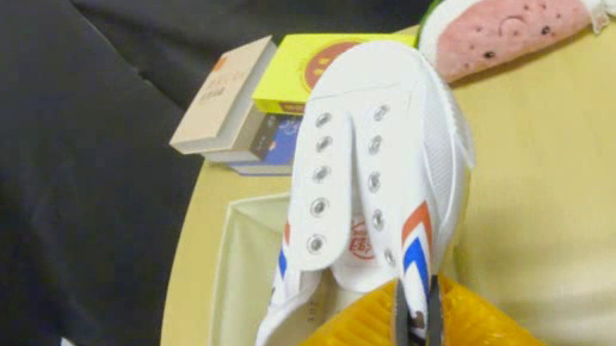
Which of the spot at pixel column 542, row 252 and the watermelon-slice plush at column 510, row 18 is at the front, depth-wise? spot at pixel column 542, row 252
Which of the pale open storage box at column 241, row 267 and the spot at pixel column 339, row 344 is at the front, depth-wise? spot at pixel column 339, row 344
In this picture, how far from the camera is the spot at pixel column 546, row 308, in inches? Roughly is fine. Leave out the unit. 12
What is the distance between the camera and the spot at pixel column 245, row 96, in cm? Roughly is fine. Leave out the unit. 67
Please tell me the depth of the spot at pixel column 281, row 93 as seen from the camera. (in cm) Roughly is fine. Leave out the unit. 62
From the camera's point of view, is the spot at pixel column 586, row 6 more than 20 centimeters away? Yes.
